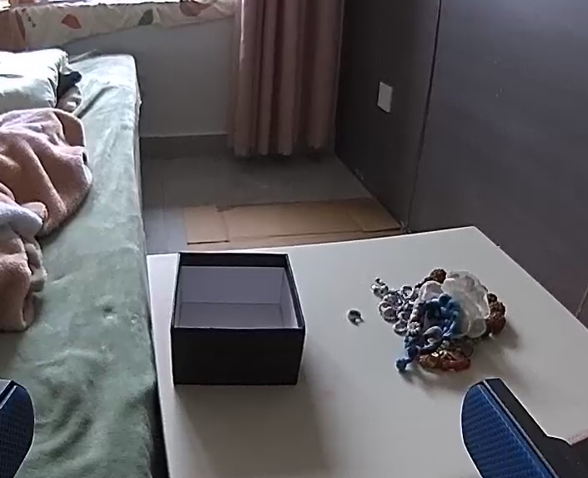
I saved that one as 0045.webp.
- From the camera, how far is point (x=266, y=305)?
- 416mm from the camera.
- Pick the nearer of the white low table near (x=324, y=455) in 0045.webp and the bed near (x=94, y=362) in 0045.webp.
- The white low table, I think.
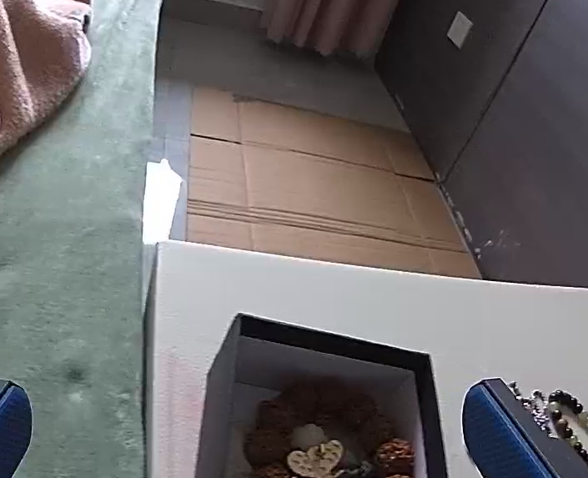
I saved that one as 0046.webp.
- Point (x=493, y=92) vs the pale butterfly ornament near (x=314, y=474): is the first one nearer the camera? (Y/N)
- N
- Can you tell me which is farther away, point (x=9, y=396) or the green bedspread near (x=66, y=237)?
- The green bedspread near (x=66, y=237) is more distant.
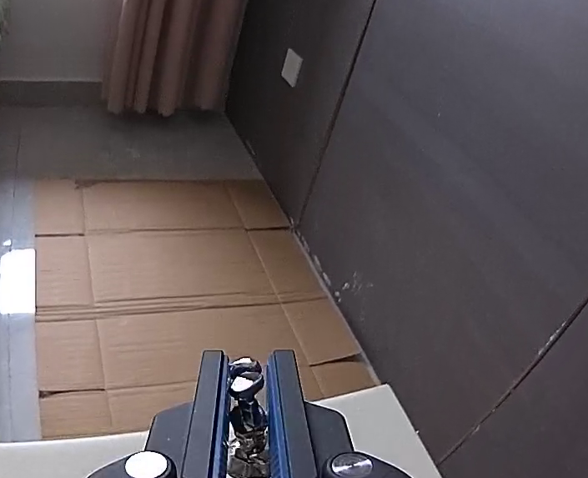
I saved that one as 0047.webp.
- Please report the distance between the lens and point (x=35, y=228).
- The depth is 1137mm.
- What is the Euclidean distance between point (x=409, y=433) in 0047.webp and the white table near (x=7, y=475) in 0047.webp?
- Best guess: 349mm.
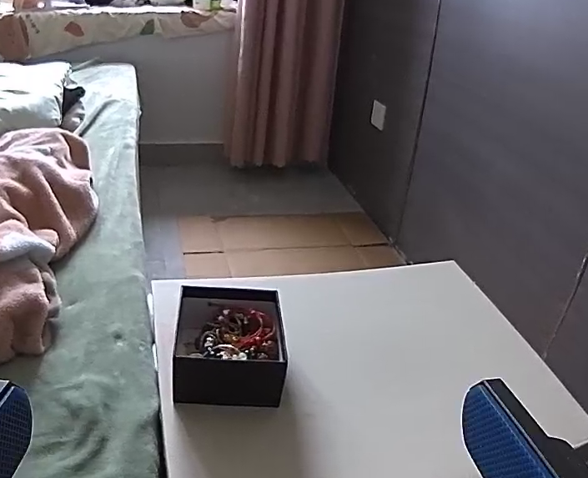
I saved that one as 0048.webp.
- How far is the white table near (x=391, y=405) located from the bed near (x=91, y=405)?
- Roughly 292mm in a straight line.
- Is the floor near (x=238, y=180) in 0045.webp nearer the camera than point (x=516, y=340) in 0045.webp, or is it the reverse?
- Point (x=516, y=340) in 0045.webp is nearer.
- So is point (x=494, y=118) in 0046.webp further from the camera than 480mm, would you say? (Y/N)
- Y
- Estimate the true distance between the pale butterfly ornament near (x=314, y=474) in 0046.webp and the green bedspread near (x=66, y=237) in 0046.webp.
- 202mm
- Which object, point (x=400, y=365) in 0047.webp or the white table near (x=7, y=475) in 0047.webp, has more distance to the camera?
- My answer is point (x=400, y=365) in 0047.webp.
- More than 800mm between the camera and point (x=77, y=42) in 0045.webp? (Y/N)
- Y
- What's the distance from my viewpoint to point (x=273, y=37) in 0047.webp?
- 1481mm from the camera.
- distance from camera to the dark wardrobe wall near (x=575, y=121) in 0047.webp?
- It's 641mm away.
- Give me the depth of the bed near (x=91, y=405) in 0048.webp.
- 428mm from the camera.
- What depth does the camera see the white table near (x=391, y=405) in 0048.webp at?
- 496mm, roughly.
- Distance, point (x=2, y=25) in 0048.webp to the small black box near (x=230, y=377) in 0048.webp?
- Around 1812mm, point to point.
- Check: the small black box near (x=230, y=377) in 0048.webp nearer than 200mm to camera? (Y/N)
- N
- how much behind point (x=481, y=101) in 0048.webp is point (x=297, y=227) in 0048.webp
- Roughly 555mm.
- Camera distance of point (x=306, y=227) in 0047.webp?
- The depth is 1352mm.
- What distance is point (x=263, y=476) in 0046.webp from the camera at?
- The camera is 214mm from point (x=263, y=476) in 0046.webp.
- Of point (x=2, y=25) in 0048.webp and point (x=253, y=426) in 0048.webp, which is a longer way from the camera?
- Point (x=2, y=25) in 0048.webp lies farther out.
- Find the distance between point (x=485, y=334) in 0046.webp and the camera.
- 368mm from the camera.
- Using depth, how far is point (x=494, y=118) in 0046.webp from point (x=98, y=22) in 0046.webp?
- 982mm
